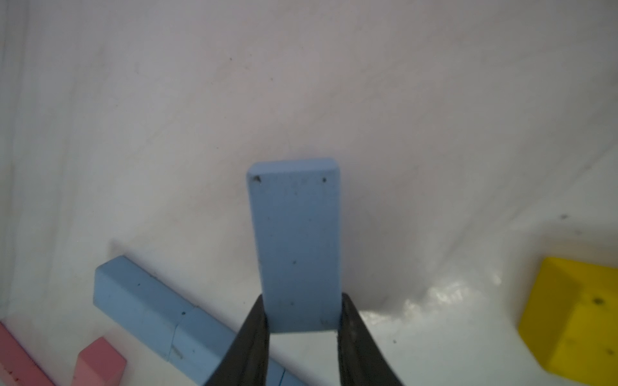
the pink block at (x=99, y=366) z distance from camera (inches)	5.9
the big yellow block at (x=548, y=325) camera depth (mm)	67
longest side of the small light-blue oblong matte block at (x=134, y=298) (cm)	5.5
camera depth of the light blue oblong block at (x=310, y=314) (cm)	7.8
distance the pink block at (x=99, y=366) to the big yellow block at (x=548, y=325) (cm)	24.4
